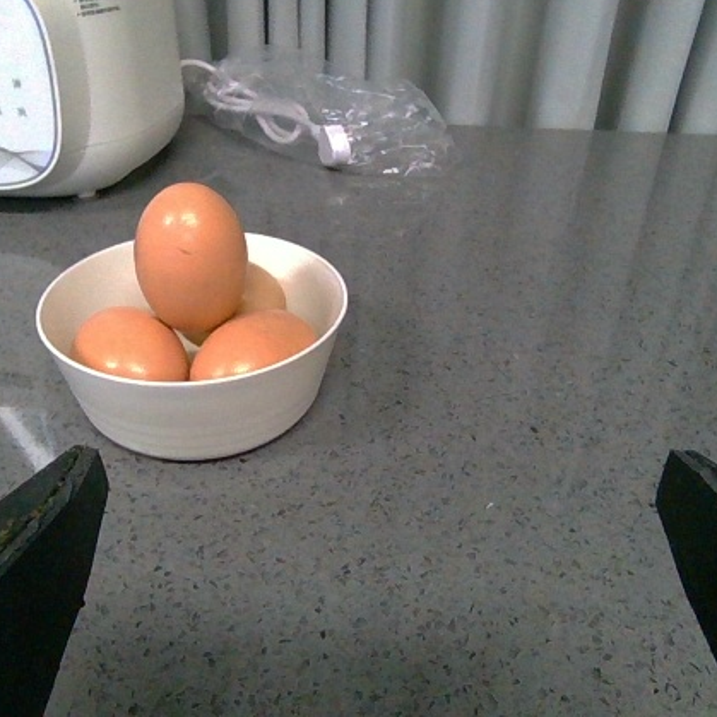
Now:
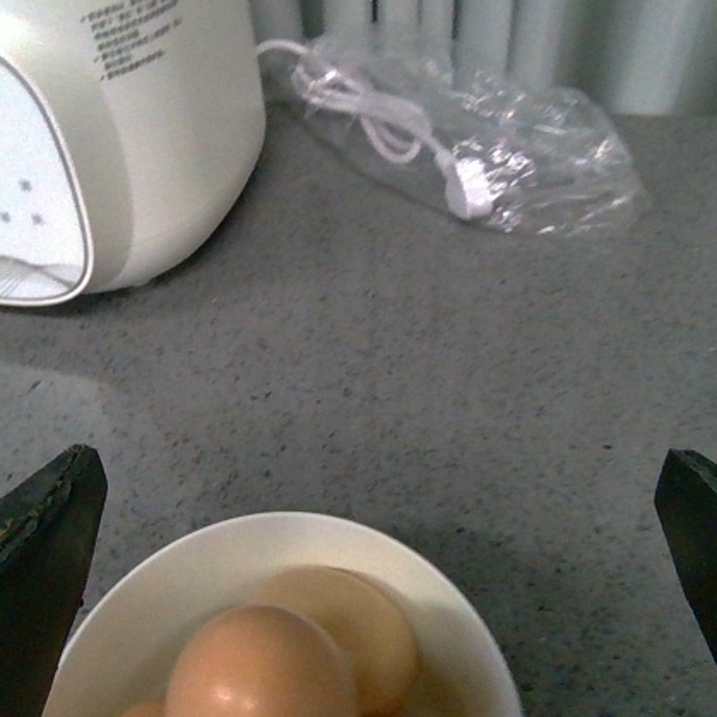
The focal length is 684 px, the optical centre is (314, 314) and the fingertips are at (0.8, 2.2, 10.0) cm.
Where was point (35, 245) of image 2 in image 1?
[16, 134]
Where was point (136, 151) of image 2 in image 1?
[96, 72]
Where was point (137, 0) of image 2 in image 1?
out of view
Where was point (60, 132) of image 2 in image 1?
[49, 42]
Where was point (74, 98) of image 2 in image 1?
[60, 22]
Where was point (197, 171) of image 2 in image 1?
[136, 103]
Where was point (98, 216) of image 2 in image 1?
[67, 113]
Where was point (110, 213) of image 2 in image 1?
[75, 114]
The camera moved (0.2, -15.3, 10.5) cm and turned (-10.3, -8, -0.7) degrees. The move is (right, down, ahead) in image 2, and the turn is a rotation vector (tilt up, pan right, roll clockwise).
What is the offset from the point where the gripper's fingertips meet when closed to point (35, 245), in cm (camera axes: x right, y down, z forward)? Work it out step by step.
In image 1: (16, 134)
Lens distortion: small
With the camera's turn undone = (16, 134) rotated by (10.3, 8, 0.7) degrees = (112, 4)
Disparity in y = 4 − 245 = -241 px
Pixels from centre = 4 − 314 = -310 px
Depth = (focal length × move down − pixels from centre × move ahead) ÷ disparity = (684 × (-15.3) − (-310) × 10.5) ÷ (-241) = (-10465.2 − (-3255)) ÷ (-241) = -7210.2 ÷ (-241) = 29.9 cm
Right of the camera = (x − centre x) × depth ÷ focal length = (35 − 314) × 29.9 ÷ 684 = -12.2 cm
Down from the camera = (y − centre y) × depth ÷ focal length = (245 − 314) × 29.9 ÷ 684 = -3.0 cm
From the fingertips = (right, down, depth) − fingertips = (-12.2, -3.0, 29.9) − (0.8, 2.2, 10.0) = (-13.0, -5.2, 19.9) cm
Between the fingers? no
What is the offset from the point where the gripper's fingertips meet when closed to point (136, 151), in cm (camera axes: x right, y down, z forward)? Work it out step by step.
In image 1: (96, 72)
Lens distortion: small
With the camera's turn undone = (96, 72) rotated by (10.3, 8, 0.7) degrees = (188, -68)
Disparity in y = -68 − 151 = -219 px
Pixels from centre = -68 − 314 = -382 px
Depth = (focal length × move down − pixels from centre × move ahead) ÷ disparity = (684 × (-15.3) − (-382) × 10.5) ÷ (-219) = (-10465.2 − (-4011)) ÷ (-219) = -6454.2 ÷ (-219) = 29.5 cm
Right of the camera = (x − centre x) × depth ÷ focal length = (136 − 314) × 29.5 ÷ 684 = -7.7 cm
Down from the camera = (y − centre y) × depth ÷ focal length = (151 − 314) × 29.5 ÷ 684 = -7.0 cm
From the fingertips = (right, down, depth) − fingertips = (-7.7, -7.0, 29.5) − (0.8, 2.2, 10.0) = (-8.5, -9.2, 19.5) cm
Between the fingers? no
